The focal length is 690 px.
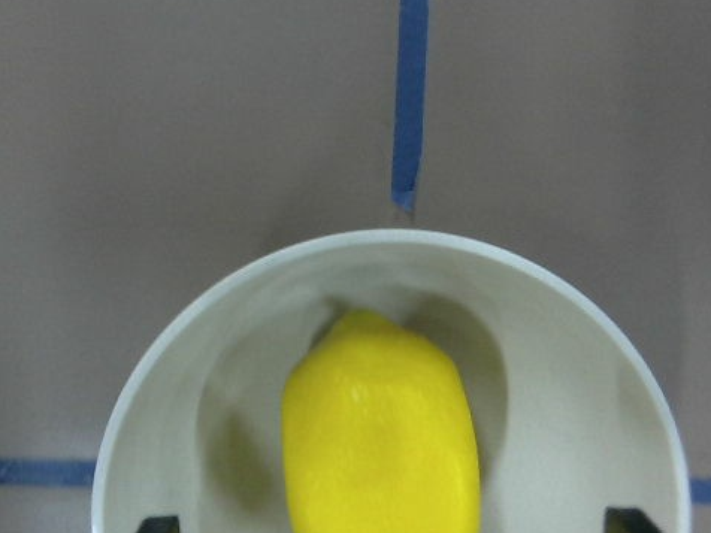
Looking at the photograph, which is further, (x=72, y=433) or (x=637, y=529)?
(x=72, y=433)

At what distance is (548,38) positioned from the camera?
23.9 cm

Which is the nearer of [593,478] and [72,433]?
[593,478]

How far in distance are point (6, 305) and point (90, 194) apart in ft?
0.161

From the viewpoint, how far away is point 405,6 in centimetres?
23.8

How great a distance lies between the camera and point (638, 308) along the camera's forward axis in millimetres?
245

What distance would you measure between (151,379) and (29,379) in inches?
3.64

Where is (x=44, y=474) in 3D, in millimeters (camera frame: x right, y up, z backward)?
(-111, -74, -243)

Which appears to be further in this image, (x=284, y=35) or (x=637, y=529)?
(x=284, y=35)

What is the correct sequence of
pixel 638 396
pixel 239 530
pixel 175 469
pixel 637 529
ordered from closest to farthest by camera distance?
pixel 637 529, pixel 638 396, pixel 175 469, pixel 239 530

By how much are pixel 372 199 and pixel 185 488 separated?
11.2cm

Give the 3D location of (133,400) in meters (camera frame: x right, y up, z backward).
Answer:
(-0.056, -0.034, -0.173)

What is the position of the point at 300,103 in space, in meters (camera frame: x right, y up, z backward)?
(-0.019, 0.056, -0.239)

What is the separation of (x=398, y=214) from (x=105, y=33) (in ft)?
0.386

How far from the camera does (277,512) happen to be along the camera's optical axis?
0.791ft

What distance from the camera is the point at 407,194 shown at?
0.791 feet

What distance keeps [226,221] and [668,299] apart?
0.156 meters

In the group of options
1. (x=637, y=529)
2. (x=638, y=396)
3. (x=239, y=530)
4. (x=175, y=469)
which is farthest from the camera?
(x=239, y=530)

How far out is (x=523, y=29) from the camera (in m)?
0.239

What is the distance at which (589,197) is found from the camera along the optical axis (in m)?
0.242

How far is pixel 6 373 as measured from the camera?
24.1cm

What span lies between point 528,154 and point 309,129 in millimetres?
75

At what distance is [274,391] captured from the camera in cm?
24.2
